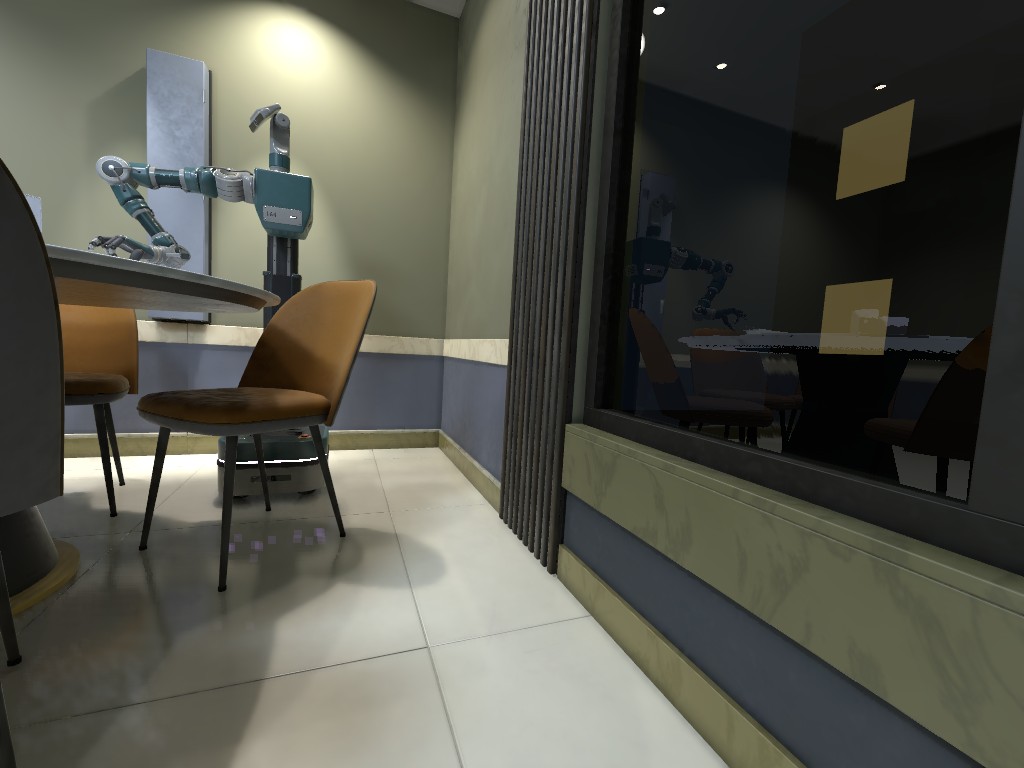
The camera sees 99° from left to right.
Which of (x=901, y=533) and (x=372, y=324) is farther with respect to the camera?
(x=372, y=324)

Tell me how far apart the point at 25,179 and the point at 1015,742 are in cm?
336.8

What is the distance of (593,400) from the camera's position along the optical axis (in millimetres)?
1197

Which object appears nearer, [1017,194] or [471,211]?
[1017,194]

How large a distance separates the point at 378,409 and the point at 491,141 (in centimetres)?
159.0

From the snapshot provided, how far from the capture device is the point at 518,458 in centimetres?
151.6

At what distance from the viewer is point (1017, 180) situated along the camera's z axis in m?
0.452

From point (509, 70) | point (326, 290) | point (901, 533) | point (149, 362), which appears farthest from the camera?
point (149, 362)

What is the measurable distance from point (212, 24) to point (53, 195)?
1130mm

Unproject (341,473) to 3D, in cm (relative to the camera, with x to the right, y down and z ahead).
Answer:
(-83.2, 43.7, 213.7)

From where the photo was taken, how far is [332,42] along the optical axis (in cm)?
238.9

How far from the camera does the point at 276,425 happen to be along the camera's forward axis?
1.174 metres

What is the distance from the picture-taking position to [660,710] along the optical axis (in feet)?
2.655

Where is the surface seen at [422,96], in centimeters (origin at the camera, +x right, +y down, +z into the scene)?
(-52.7, -169.4, 258.2)

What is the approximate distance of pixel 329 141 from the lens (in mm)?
2428

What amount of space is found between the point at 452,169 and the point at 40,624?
260.9 cm

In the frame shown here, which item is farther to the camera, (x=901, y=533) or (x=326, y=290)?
(x=326, y=290)

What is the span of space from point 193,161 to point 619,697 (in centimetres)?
276.2

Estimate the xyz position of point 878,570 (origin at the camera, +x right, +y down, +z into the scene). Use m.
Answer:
(0.428, 0.218, 0.511)

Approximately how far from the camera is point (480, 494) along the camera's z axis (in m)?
1.947

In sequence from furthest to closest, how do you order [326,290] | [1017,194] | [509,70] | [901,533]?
1. [509,70]
2. [326,290]
3. [901,533]
4. [1017,194]

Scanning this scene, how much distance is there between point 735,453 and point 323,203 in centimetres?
248.6

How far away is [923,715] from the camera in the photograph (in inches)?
18.48
